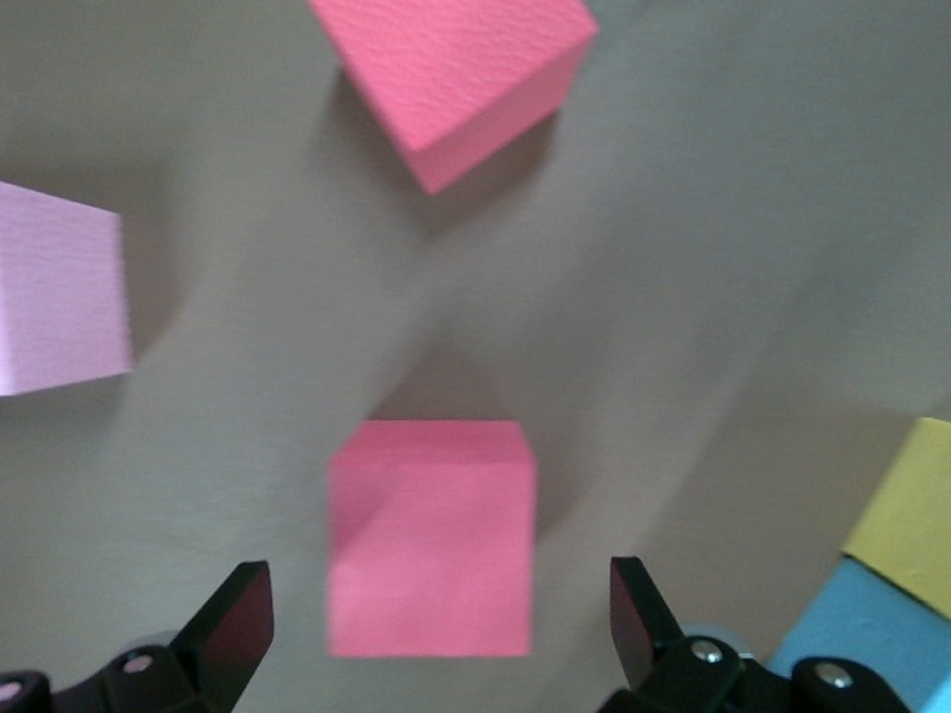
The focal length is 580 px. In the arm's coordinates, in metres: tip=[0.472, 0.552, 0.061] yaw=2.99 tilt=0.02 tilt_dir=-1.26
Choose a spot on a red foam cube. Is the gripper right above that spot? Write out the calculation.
Red foam cube: at (433, 536)
Going straight down, the gripper lands at: (441, 567)
Offset right in the image ~ -0.002 m
Offset up in the image ~ 0.009 m
Image right, in the arm's axes = (cos(yaw), sin(yaw)) = (cos(2.99), sin(2.99)) = (-0.989, 0.151)
Image up, in the arm's axes = (-sin(yaw), cos(yaw)) = (-0.151, -0.989)
Move = offset right * image right + offset up * image up = -0.002 * (-0.989, 0.151) + 0.009 * (-0.151, -0.989) = (0.001, -0.009) m
Goal = tip + move = (0.472, 0.552) + (0.001, -0.009) = (0.473, 0.543) m
Distance to move = sqrt(0.001**2 + (-0.009)**2) = 0.009 m
Lined up (within 0.02 m)? 0.009 < 0.02, so yes
